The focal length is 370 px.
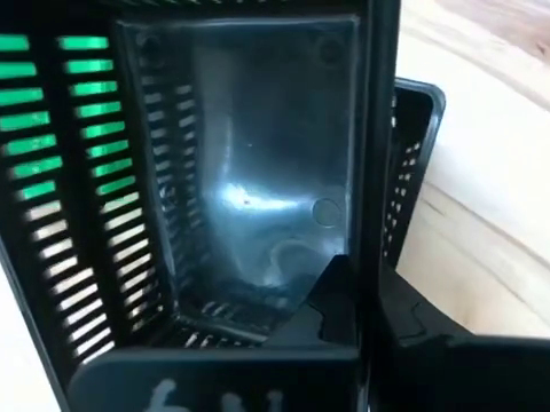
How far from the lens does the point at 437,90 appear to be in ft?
0.627

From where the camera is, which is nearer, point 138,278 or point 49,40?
point 49,40

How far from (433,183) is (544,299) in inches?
3.20

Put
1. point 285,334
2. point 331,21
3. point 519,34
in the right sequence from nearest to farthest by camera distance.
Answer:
point 285,334
point 331,21
point 519,34

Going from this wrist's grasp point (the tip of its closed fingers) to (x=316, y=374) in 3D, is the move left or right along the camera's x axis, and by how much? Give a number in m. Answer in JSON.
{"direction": "left", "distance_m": 0.017}

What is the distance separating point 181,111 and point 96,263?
6.7 centimetres

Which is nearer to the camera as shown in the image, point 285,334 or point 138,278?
point 285,334

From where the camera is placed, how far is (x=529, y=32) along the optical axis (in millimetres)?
178

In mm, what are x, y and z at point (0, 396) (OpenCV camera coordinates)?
(-216, 151, 313)

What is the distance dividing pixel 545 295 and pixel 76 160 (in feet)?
0.725

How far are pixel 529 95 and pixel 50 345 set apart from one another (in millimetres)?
236

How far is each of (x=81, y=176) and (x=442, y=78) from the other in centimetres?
17.9

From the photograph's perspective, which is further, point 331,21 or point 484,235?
point 484,235

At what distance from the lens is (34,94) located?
128mm

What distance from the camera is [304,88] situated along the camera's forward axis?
0.431 ft

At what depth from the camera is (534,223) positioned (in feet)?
0.581

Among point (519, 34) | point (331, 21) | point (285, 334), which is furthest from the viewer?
point (519, 34)

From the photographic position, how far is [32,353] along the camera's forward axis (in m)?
0.301

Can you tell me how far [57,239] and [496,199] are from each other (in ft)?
0.650

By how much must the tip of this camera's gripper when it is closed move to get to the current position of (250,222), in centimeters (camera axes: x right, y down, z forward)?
(-3.1, -1.2, 4.8)

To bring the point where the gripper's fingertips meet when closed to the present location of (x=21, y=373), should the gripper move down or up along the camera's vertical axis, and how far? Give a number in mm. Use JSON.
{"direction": "down", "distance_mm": 112}

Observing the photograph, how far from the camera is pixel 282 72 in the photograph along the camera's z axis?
13.2 cm

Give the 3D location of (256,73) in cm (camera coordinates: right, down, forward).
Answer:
(-0.6, -4.8, 13.6)

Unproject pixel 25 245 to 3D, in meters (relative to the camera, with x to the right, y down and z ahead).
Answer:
(-0.079, 0.013, 0.126)

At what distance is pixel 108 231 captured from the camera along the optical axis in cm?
14.9

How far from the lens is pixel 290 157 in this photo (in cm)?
14.1

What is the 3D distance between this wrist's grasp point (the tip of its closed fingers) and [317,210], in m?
0.040
